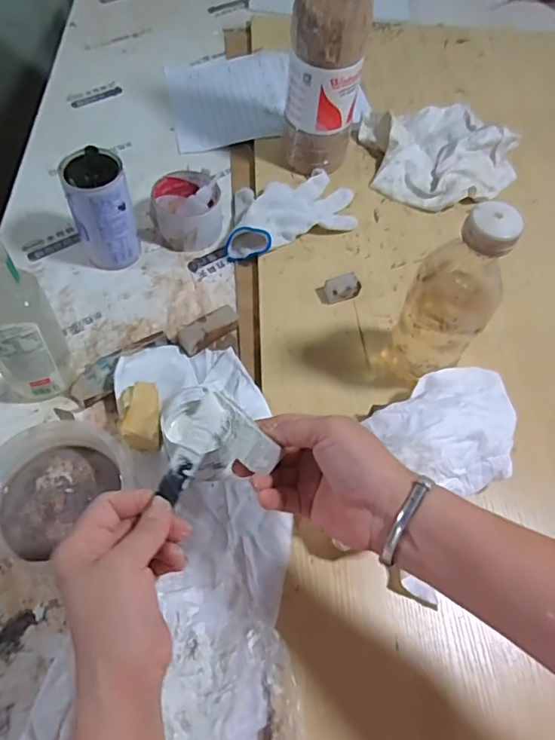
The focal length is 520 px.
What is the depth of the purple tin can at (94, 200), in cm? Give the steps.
Edge pixels: (84, 148), (123, 268)
True size ≈ 13.9 cm
Size in the image = √((123 − 84)² + (268 − 148)²) = 126 px
Distance = focal length × true size ÷ size in the image = 520 × 13.9 ÷ 126 = 57.4 cm
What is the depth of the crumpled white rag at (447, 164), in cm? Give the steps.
Edge pixels: (362, 144), (507, 127)
True size ≈ 20.0 cm
Size in the image = √((507 − 362)² + (144 − 127)²) = 146 px
Distance = focal length × true size ÷ size in the image = 520 × 20.0 ÷ 146 = 71.2 cm
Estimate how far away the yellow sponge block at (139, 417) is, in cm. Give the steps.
Edge pixels: (139, 382), (139, 451)
True size ≈ 6.7 cm
Size in the image = 451 − 382 = 69 px
Distance = focal length × true size ÷ size in the image = 520 × 6.7 ÷ 69 = 50.5 cm
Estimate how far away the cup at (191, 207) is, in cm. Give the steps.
Edge pixels: (187, 170), (187, 252)
True size ≈ 10.0 cm
Size in the image = 252 − 170 = 82 px
Distance = focal length × true size ÷ size in the image = 520 × 10.0 ÷ 82 = 63.4 cm
